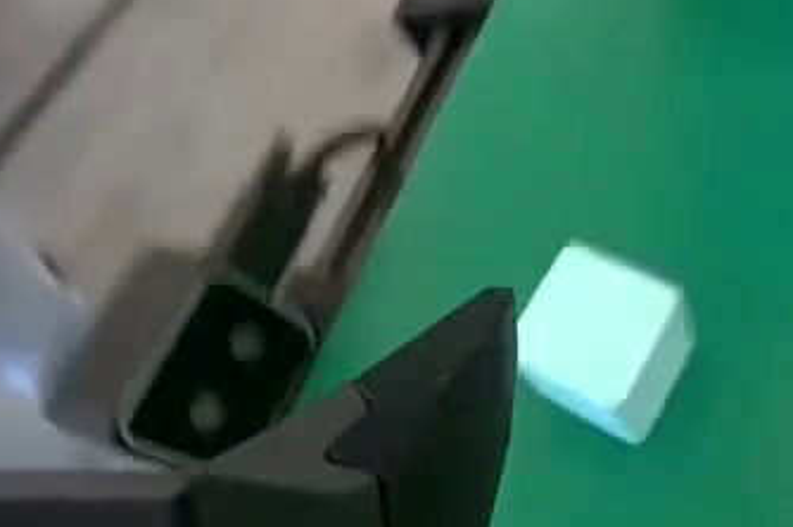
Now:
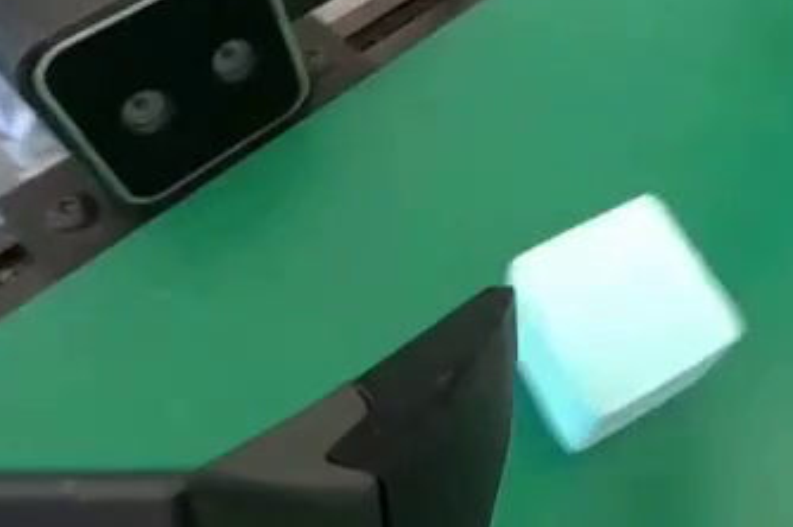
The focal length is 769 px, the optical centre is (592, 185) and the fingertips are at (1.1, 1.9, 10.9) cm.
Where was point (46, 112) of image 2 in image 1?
[136, 452]
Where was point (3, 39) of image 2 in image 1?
[92, 416]
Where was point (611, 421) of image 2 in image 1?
[630, 410]
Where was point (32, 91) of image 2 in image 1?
[123, 442]
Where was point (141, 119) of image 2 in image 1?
[208, 421]
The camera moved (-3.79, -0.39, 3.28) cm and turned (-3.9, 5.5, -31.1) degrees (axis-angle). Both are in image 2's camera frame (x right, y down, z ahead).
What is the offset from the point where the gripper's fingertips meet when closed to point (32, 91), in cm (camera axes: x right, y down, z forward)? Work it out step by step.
Match in image 1: (123, 442)
Lens distortion: small
Corrected for the turn = (123, 442) rotated by (3.9, -5.5, 31.1) degrees = (-35, 89)
Shift in x = -35 - 32 = -67 px
Pixels from centre = -35 - 592 = -627 px
Depth = (focal length * move right - pixels from centre * move ahead) / shift = (769 * (-3.79) - (-627) * 3.28) / (-67) = (-2914.51 - (-2056.56)) / (-67) = -857.95 / (-67) = 12.8 cm
Right of the camera ≈ -9.5 cm
Down from the camera ≈ -1.6 cm
From the fingertips = (right, down, depth) - fingertips = (-9.5, -1.6, 12.8) - (1.1, 1.9, 10.9) = (-10.6, -3.5, 1.9) cm
Between the fingers? no
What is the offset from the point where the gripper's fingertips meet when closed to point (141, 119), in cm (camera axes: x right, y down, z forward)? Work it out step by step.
Match in image 1: (208, 421)
Lens distortion: small
Corrected for the turn = (208, 421) rotated by (3.9, -5.5, 31.1) degrees = (60, 117)
Shift in x = 60 - 141 = -81 px
Pixels from centre = 60 - 592 = -532 px
Depth = (focal length * move right - pixels from centre * move ahead) / shift = (769 * (-3.79) - (-532) * 3.28) / (-81) = (-2914.51 - (-1744.96)) / (-81) = -1169.55 / (-81) = 14.4 cm
Right of the camera = (x - centre x) * depth / focal length = (141 - 592) * 14.4 / 769 = -8.4 cm
Down from the camera = (y - centre y) * depth / focal length = (119 - 185) * 14.4 / 769 = -1.2 cm
From the fingertips = (right, down, depth) - fingertips = (-8.4, -1.2, 14.4) - (1.1, 1.9, 10.9) = (-9.5, -3.1, 3.5) cm
Between the fingers? no
